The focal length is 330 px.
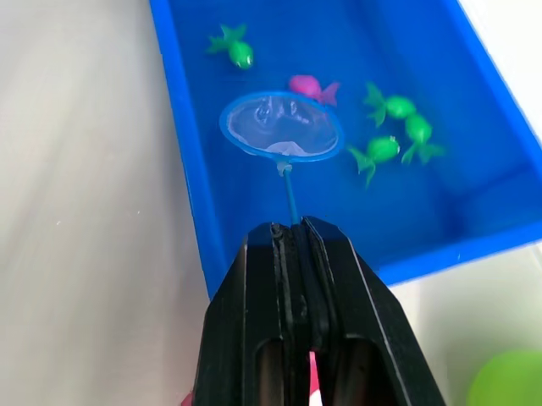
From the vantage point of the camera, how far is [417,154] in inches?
9.08

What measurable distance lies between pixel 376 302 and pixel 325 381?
18 mm

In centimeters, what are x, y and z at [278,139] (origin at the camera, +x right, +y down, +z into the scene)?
(0.4, -3.6, 19.3)

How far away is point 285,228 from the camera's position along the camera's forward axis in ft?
0.27

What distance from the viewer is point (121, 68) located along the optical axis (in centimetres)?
23.7

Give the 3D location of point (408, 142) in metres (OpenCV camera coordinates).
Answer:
(0.098, -0.041, 0.233)

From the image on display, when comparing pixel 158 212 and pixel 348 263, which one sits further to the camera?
pixel 158 212

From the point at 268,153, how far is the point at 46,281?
0.15 meters

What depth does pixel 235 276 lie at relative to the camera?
67mm

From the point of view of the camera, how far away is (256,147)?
182 millimetres

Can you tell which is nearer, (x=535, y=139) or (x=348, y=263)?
(x=348, y=263)

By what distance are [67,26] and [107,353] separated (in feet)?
0.77

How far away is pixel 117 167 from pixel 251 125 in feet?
0.31

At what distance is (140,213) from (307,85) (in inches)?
5.58

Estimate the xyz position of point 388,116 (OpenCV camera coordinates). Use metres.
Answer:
(0.085, -0.061, 0.238)

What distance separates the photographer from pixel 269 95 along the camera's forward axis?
20.5 centimetres

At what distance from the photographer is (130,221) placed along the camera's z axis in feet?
0.67

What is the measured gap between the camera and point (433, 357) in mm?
203

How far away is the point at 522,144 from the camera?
0.18m

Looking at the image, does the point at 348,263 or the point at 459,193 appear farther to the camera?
the point at 459,193

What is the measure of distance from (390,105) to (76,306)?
241mm
